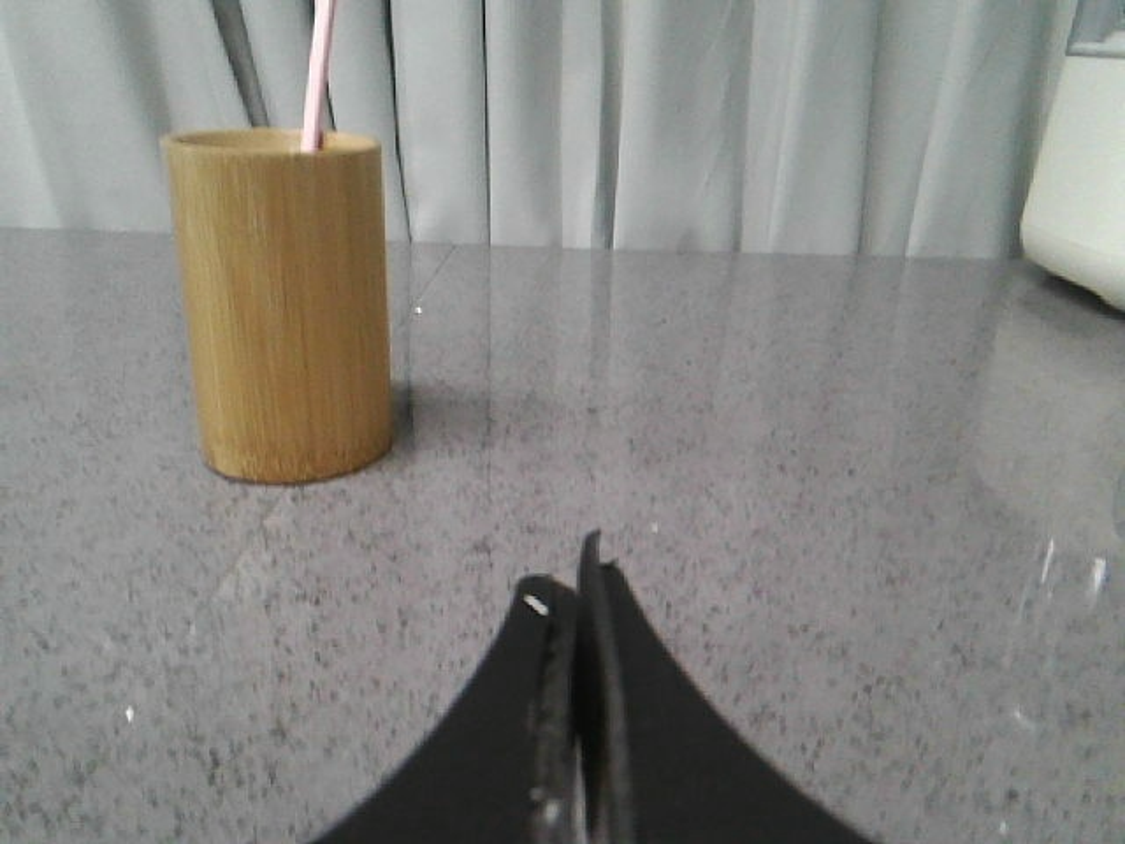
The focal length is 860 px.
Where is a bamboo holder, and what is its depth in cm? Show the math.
Position in the image: (287, 303)
Edges: (185, 311), (385, 298)
Apparent size = sqrt((385 - 185)^2 + (311 - 298)^2) = 200 px
Actual size: about 7.6 cm
Depth = focal length * actual size / apparent size = 860 * 7.6 / 200 = 32.7 cm
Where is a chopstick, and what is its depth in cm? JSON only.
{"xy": [317, 74], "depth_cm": 35.6}
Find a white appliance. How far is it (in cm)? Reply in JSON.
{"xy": [1081, 167], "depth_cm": 59.3}
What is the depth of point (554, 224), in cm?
77.0
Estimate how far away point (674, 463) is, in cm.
38.1
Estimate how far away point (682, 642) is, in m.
0.267
